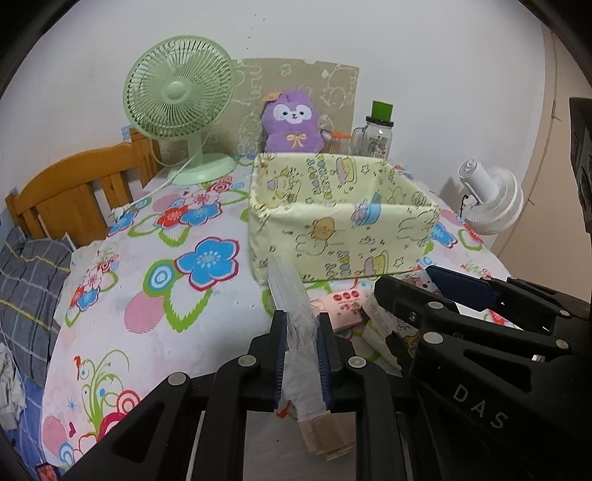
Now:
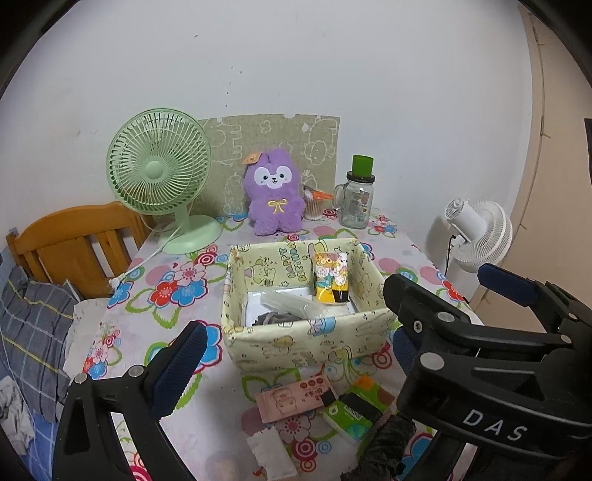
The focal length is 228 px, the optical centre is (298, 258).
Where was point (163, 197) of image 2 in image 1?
[181, 119]
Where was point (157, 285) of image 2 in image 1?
[164, 211]
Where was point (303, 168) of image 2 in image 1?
[321, 112]
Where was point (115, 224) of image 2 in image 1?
[121, 165]
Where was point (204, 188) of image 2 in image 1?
[219, 125]
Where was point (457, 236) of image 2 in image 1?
[469, 196]
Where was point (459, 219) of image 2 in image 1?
[472, 179]
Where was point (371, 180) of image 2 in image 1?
[390, 124]
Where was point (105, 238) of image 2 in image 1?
[109, 182]
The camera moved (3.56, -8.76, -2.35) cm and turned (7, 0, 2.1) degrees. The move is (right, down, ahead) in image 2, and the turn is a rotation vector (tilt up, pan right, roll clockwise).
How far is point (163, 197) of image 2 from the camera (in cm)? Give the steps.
Match in image 1: (181, 119)
Lens distortion: too large to triangulate
Depth ≈ 36.5 cm
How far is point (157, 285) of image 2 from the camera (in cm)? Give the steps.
Match in image 1: (164, 211)
Lens distortion: too large to triangulate
Depth ≈ 38.9 cm
